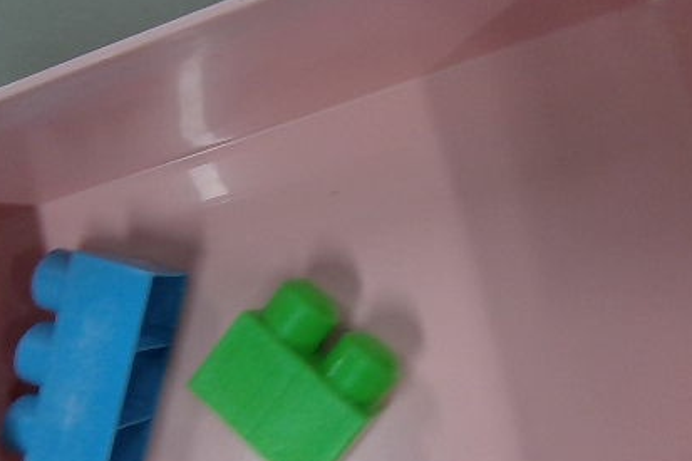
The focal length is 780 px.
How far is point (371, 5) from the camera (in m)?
0.239
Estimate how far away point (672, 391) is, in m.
0.286
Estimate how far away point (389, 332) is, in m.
0.315
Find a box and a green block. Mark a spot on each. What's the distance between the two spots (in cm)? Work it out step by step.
Box: pixel (537, 128), depth ≈ 30.0 cm
Green block: pixel (299, 401), depth ≈ 28.8 cm
Gap across the image ≈ 13.7 cm
Depth gap = 30.0 - 28.8 = 1.2 cm
Straight-line distance = √(gap across the image² + depth gap²) = √(13.7² + 1.2²) = 13.8 cm
